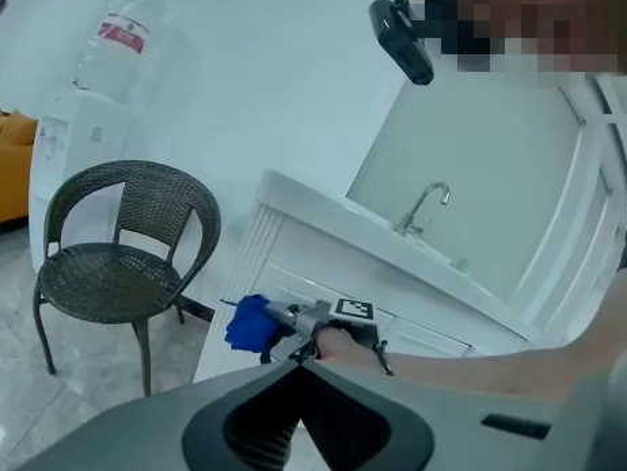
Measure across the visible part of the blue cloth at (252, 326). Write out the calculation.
Real span: about 9.2 cm
Edge pixels: (242, 349), (264, 299)
Span in pixels = sqrt((264 - 242)^2 + (349 - 299)^2) = 55 px
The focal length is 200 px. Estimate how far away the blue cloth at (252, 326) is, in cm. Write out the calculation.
Distance = focal length * real span / span in pixels = 200 * 9.2 / 55 = 33.5 cm
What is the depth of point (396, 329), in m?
0.422
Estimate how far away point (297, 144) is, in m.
0.720
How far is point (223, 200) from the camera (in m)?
0.788
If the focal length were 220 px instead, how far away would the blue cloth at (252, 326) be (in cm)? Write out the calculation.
Distance = focal length * real span / span in pixels = 220 * 9.2 / 55 = 36.8 cm
